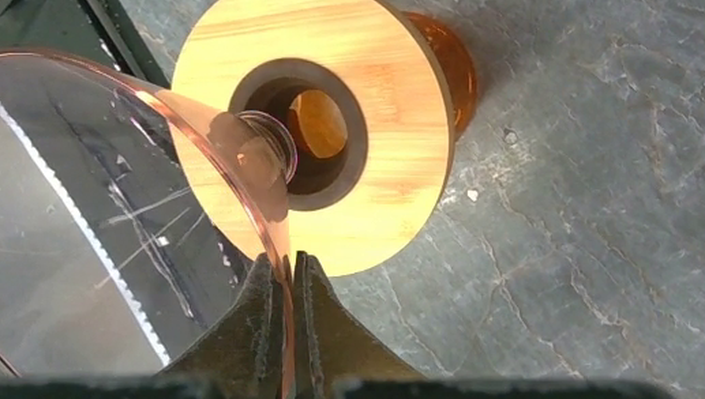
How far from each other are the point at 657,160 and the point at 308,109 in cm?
19.3

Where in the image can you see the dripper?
[90, 224]

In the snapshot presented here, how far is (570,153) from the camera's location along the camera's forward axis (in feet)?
1.089

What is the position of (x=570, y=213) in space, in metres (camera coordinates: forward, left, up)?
(0.342, -0.121, -0.008)

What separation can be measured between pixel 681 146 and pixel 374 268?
0.190 metres

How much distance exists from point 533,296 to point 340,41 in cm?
22.5

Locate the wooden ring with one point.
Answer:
(363, 130)

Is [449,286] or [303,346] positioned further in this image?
[449,286]

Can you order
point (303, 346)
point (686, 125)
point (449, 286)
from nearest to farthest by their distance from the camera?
point (303, 346) < point (686, 125) < point (449, 286)

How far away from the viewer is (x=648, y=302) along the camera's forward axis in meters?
0.343

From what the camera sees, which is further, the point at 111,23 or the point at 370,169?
the point at 111,23

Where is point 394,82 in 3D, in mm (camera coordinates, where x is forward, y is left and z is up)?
(207, -14, 41)

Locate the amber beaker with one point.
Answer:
[438, 53]

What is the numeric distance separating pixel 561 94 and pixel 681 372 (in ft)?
0.568

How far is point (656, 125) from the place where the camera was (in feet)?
1.027

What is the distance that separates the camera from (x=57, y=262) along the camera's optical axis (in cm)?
17.1

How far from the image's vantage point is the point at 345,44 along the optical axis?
0.209 metres

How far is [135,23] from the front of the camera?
1.335 ft

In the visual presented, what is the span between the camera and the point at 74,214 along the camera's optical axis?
6.66 inches

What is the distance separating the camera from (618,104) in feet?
1.037
